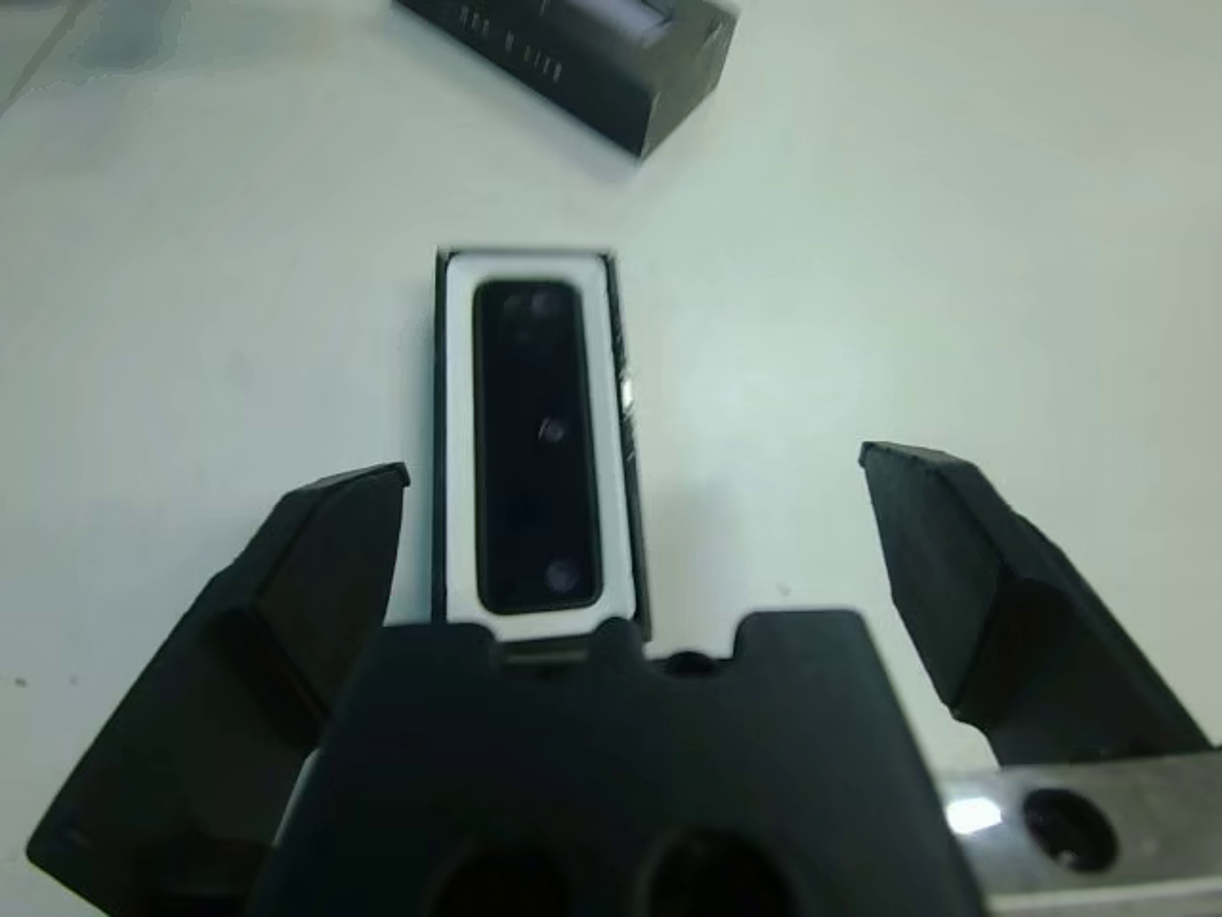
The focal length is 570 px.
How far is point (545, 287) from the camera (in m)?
0.149
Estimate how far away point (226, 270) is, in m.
0.160
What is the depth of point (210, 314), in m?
0.156
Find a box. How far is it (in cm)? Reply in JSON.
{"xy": [451, 524], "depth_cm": 12.9}
